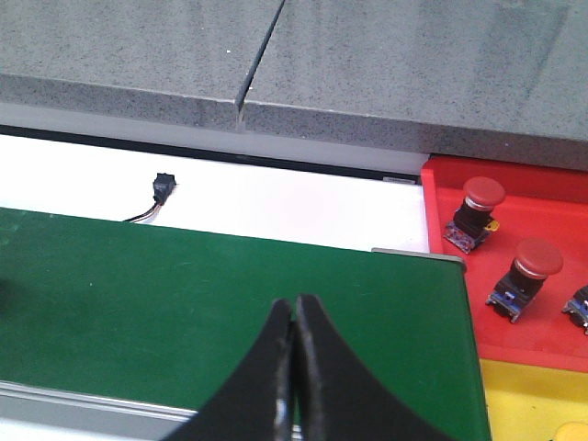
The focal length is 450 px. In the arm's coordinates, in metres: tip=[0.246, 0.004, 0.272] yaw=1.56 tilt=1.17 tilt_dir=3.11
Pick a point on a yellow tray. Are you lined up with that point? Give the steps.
Yellow tray: pixel (528, 400)
Where the gripper would land if lowered straight down: below the image
Offset right in the image ≈ 0.194 m
Offset up in the image ≈ 0.098 m
Image right, in the arm's axes = (cos(yaw), sin(yaw)) = (cos(1.56), sin(1.56)) = (0.011, 1.000)
Image up, in the arm's axes = (-sin(yaw), cos(yaw)) = (-1.000, 0.011)
Move = offset right × image right + offset up × image up = 0.194 × (0.011, 1.000) + 0.098 × (-1.000, 0.011) = (-0.096, 0.195) m
New position = tip + move = (0.246, 0.004) + (-0.096, 0.195) = (0.150, 0.199) m
Distance to move = √((-0.096)² + 0.195²) = 0.217 m
Lined up (within 0.02 m)? 0.217 ≥ 0.02, so no
